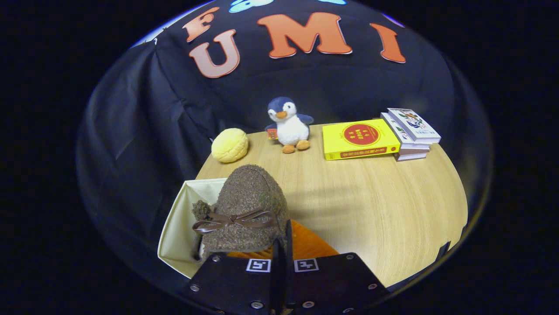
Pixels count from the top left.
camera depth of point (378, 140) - 39.6 cm.
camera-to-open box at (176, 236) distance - 23.3 cm.
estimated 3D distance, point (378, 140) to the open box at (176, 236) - 67.3 cm.
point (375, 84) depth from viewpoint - 46.8 cm.
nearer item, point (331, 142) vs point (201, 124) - Point (331, 142).
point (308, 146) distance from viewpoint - 54.1 cm.
